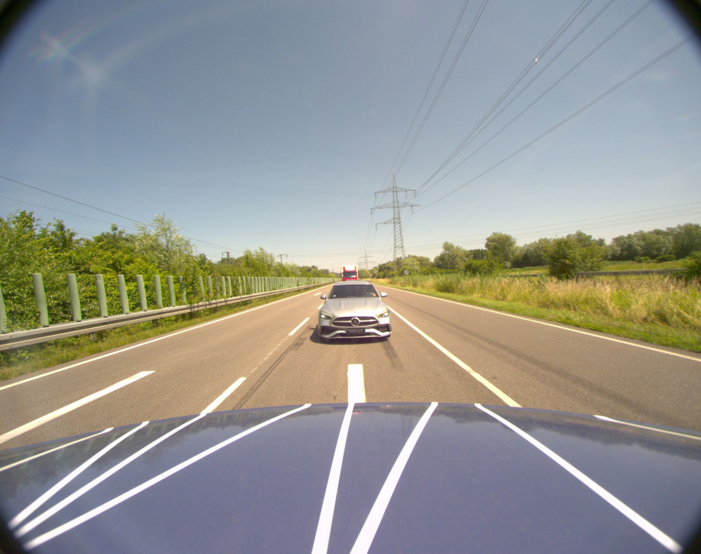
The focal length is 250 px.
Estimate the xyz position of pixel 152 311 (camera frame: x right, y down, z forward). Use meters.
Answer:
(-7.29, 1.15, 9.01)

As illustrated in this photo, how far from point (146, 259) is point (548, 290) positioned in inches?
726

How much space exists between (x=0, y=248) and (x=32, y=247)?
2117 millimetres

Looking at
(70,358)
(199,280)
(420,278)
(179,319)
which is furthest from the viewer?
(420,278)

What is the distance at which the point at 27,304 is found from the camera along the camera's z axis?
6560 millimetres

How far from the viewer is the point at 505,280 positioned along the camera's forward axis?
16.0 metres

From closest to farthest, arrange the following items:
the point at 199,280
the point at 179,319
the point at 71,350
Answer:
the point at 71,350
the point at 179,319
the point at 199,280

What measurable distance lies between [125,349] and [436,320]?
9593 millimetres

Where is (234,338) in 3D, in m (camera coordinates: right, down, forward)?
(-3.54, 1.76, 7.43)

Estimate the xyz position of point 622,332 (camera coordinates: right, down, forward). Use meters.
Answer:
(6.58, 1.27, 5.98)

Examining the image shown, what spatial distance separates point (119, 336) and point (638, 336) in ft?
45.7

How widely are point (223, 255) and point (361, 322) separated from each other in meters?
63.1

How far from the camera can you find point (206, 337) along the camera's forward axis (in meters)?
7.59

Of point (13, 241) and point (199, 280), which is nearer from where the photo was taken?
point (13, 241)

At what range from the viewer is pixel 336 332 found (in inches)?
219

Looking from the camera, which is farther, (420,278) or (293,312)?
(420,278)

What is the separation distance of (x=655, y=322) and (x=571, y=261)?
14.5 meters

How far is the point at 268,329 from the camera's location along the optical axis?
8549 mm

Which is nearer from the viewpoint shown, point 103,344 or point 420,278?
point 103,344

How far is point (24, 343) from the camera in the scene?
495 centimetres

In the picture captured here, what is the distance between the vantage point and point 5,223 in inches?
256

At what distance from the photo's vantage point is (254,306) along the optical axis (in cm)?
1598

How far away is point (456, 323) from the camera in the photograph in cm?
848
